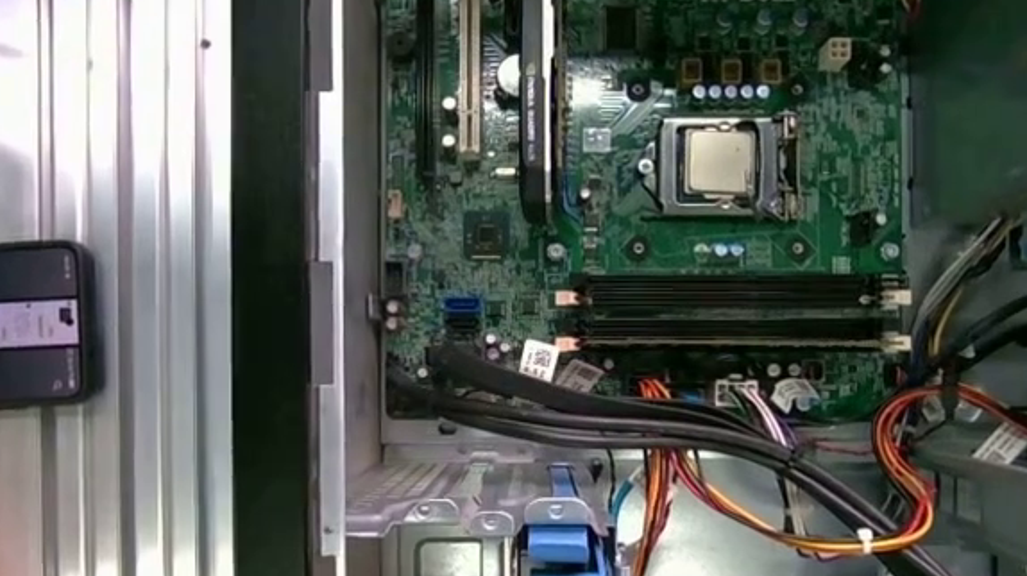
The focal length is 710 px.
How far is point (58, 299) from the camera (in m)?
0.337
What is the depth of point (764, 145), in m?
0.324
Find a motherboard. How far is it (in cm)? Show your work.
Position in the image: (643, 170)
Edges: (385, 177), (904, 177)
Size in pixels = 904 − 385 = 519 px
Actual size ≈ 24.5 cm
Depth = focal length × actual size / size in pixels = 710 × 24.5 / 519 = 33.5 cm
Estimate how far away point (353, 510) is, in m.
0.211
